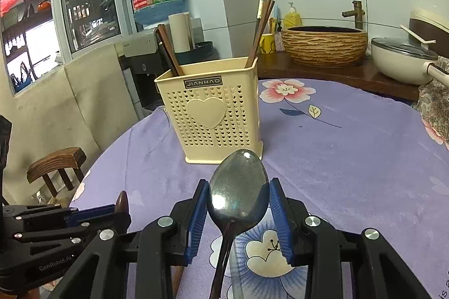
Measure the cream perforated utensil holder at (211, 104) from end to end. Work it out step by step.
Real span ≈ 16.7 cm
Endpoints: (204, 62), (216, 163)
Span in pixels = √((216 - 204)² + (163 - 62)²) = 102 px
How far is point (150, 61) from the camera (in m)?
0.80
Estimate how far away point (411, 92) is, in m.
0.48
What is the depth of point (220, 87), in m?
0.25
